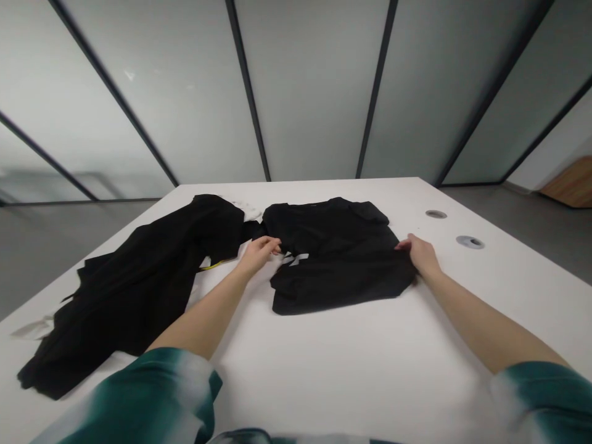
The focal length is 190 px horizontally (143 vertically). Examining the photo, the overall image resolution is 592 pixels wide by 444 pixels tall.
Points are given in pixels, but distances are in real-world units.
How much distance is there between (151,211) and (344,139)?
178.7cm

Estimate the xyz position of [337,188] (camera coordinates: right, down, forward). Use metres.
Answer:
(0.194, -0.208, 0.867)

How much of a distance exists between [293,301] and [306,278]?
2.42 inches

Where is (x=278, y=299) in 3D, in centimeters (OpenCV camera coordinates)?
(-3.3, 20.1, 37.6)

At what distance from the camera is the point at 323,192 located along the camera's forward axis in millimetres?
833

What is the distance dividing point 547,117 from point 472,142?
0.846 metres

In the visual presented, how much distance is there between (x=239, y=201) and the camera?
804mm

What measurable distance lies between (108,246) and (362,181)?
39.30 inches

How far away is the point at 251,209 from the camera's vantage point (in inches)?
28.78

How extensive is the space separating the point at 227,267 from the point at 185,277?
101mm

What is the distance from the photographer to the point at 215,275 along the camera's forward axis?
0.486 metres

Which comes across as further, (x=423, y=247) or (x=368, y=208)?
(x=368, y=208)

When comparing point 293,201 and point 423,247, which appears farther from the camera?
point 293,201

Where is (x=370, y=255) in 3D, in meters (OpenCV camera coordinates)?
(0.186, 0.108, 0.460)

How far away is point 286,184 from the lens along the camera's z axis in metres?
0.959

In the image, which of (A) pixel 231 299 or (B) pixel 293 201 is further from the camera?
(B) pixel 293 201

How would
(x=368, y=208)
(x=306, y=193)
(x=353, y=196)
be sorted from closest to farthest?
1. (x=368, y=208)
2. (x=353, y=196)
3. (x=306, y=193)

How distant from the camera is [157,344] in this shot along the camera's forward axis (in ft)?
0.965

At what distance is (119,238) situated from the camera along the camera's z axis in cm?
64.0

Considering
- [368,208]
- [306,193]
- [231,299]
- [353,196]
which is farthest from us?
[306,193]

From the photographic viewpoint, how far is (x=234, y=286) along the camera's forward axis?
387 millimetres

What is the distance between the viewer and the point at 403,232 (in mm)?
566

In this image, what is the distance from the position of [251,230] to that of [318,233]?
207mm
